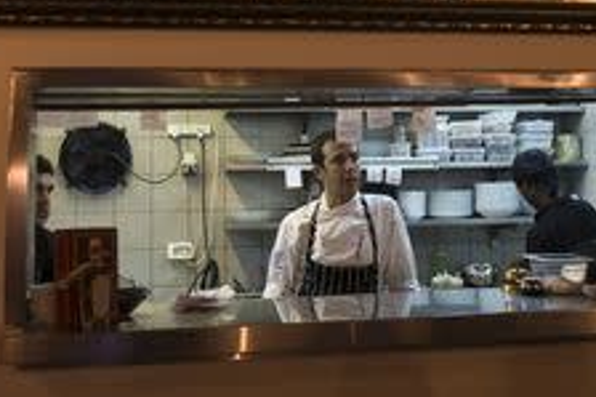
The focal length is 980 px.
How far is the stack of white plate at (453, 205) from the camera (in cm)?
425.8
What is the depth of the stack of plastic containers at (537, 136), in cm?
407.8
